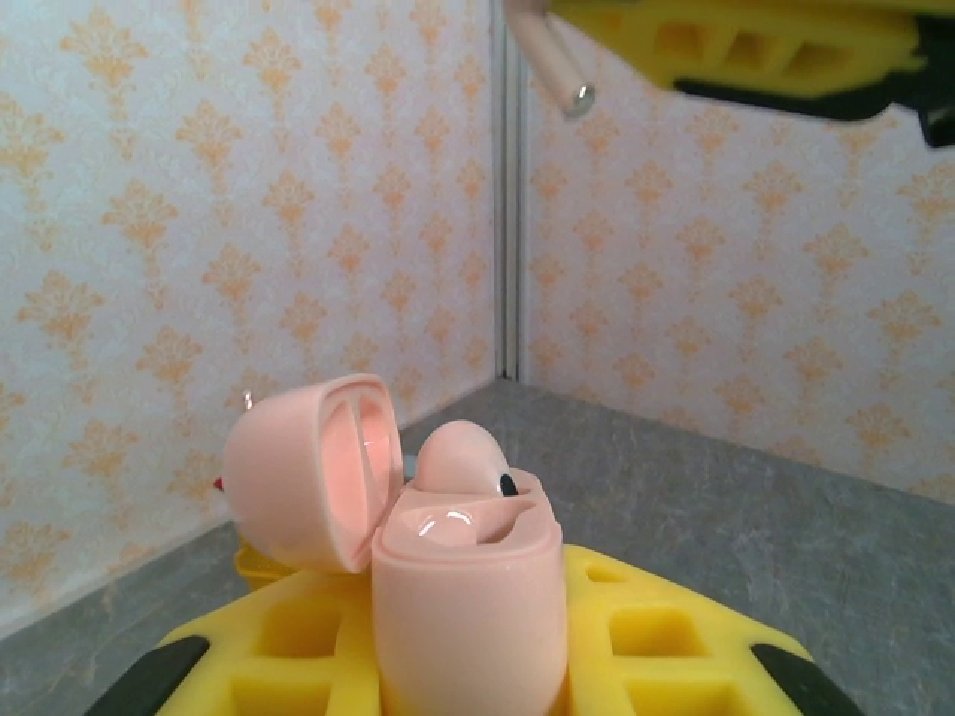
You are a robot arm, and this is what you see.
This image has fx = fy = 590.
If you number the objects in this photo along a horizontal line so that the lid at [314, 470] gets a smaller number than the pale pink earbud at [463, 461], do you start counting from the right or left?
[a] left [b] right
a

To get the lid more centred, should the arm rotate the camera a bit left?
[a] no [b] yes
b

